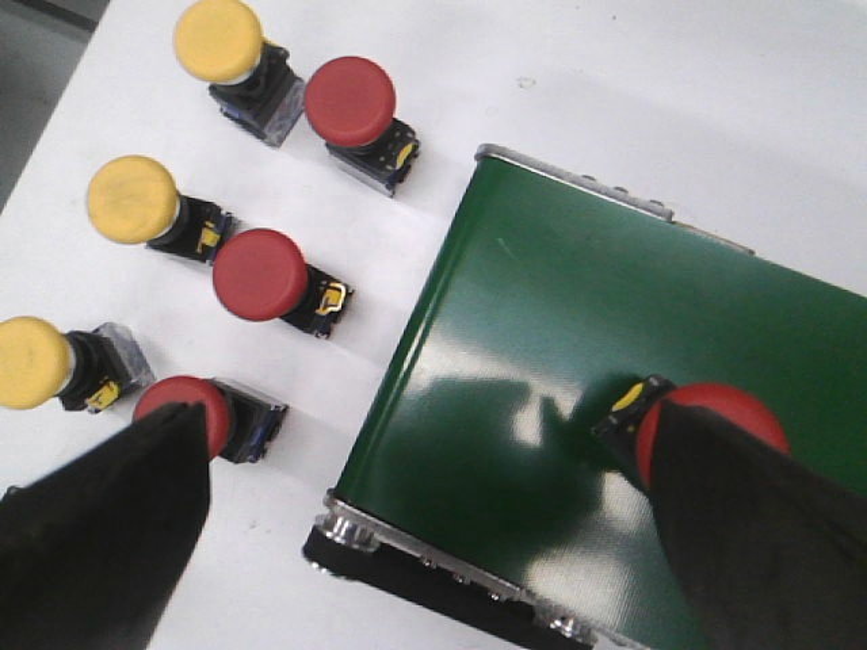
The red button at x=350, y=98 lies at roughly eleven inches from the camera.
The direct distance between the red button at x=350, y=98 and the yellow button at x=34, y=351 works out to six inches.
